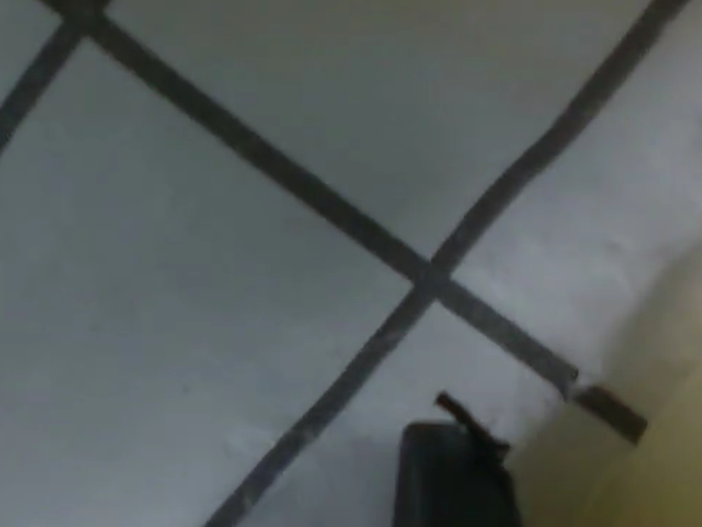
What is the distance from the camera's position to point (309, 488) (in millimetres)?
126

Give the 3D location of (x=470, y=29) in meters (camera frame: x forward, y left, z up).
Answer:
(0.116, -0.010, 0.021)

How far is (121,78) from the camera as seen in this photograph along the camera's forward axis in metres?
0.12

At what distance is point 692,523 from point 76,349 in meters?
0.06

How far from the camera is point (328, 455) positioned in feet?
0.41

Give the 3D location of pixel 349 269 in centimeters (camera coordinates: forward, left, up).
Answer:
(12.1, 0.0, -0.1)

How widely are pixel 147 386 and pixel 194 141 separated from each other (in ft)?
0.08

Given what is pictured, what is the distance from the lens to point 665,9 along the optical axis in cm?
11.7

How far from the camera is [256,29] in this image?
0.12 meters

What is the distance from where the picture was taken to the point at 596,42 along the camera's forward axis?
4.61 inches

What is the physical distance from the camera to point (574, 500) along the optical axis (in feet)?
0.41

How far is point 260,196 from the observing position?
0.390ft

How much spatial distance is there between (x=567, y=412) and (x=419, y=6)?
0.131 feet

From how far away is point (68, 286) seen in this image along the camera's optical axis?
120 mm

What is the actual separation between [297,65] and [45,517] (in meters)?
0.05

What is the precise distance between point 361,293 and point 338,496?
0.066 feet

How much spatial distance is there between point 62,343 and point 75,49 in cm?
2.8

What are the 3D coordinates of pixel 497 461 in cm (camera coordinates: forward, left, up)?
(11.2, -1.2, -1.7)
